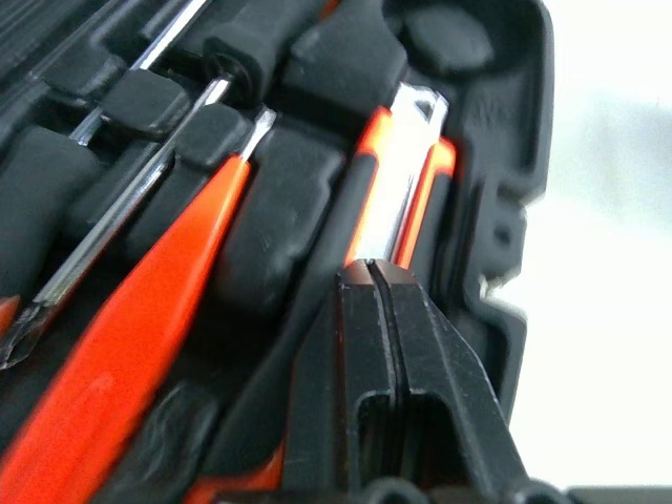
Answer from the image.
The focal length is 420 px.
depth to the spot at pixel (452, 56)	5.4 in
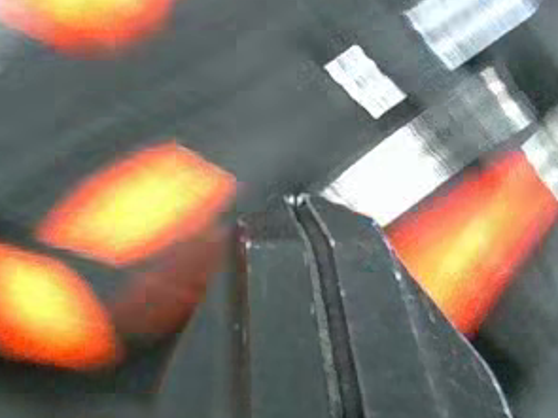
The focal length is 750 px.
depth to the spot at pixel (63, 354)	5.0 in
